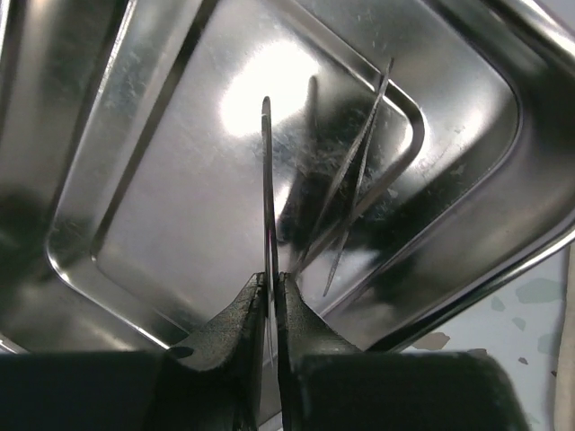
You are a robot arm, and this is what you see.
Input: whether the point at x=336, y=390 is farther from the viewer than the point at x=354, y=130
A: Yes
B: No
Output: B: No
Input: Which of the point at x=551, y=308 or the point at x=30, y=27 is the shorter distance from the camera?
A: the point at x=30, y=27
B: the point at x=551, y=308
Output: A: the point at x=30, y=27
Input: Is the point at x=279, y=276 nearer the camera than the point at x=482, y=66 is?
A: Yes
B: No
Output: B: No
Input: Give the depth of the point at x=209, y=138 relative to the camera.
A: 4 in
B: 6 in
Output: B: 6 in
